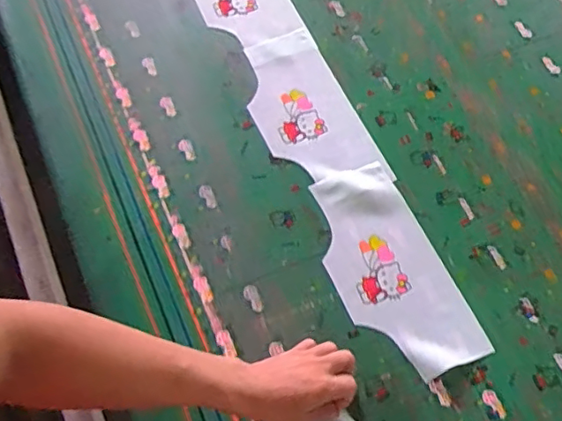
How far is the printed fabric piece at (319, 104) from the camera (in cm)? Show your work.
Edges: (301, 28), (392, 179)
Real size ≈ 25.1 cm
Size in the image = √((392 − 301)² + (179 − 28)²) = 176 px
Focal length ≈ 550 px
Depth = focal length × real size ÷ size in the image = 550 × 25.1 ÷ 176 = 78.4 cm
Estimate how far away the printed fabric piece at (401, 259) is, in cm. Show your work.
Edges: (328, 176), (446, 372)
Real size ≈ 28.7 cm
Size in the image = √((446 − 328)² + (372 − 176)²) = 229 px
Depth = focal length × real size ÷ size in the image = 550 × 28.7 ÷ 229 = 68.9 cm
